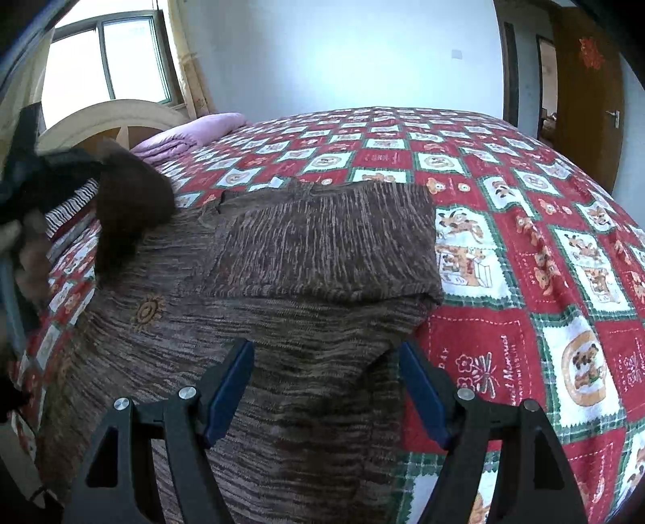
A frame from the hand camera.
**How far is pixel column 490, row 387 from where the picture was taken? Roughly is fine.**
0.11 meters

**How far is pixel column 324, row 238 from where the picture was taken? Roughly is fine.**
0.22 meters

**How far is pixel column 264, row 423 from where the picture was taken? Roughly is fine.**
0.12 meters

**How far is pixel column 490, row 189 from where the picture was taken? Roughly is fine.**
0.27 meters

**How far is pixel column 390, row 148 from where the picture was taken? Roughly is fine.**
0.41 meters

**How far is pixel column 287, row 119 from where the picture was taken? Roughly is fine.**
1.04 meters

